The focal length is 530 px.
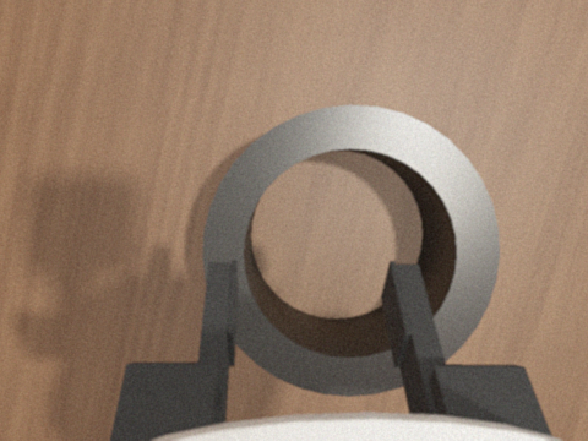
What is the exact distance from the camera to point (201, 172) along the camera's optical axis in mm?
233

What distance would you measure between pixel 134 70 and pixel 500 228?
0.176 metres

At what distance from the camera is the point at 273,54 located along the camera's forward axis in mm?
228

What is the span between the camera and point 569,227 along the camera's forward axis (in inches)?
9.40

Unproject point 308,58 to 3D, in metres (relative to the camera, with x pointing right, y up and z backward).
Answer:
(0.006, 0.070, -0.228)

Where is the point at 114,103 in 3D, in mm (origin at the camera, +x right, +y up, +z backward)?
(-80, 52, -229)

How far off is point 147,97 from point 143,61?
0.015 metres

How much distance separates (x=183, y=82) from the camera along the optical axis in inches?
8.98

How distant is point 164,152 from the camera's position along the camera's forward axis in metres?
0.232

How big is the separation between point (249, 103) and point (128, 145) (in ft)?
0.188

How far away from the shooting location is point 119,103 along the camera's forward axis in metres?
0.229

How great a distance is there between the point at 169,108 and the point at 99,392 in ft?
0.449

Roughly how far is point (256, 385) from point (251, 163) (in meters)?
0.114

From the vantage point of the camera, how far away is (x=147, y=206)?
234 mm

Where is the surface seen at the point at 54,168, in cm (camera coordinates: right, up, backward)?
(-10.8, 2.4, -23.1)

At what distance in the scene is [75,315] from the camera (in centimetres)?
23.9

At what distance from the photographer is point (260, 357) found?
0.635 feet
